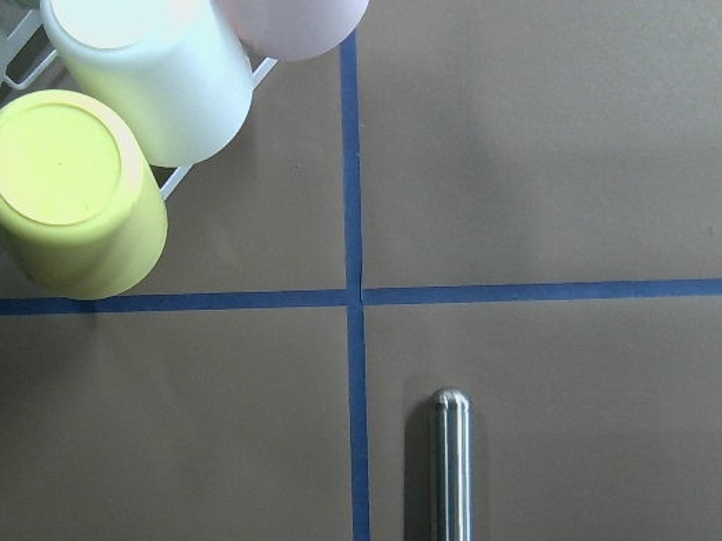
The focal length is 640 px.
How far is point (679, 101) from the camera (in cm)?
36.7
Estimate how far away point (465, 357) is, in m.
0.37
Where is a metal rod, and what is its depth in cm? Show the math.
Pixel: (451, 439)
Edges: (435, 524), (472, 524)
Size in pixels = 472 - 435 = 37 px
Real size ≈ 2.0 cm
Distance from the camera = focal length · real size / size in pixels = 640 · 2.0 / 37 = 34.6 cm
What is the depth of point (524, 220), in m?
0.37
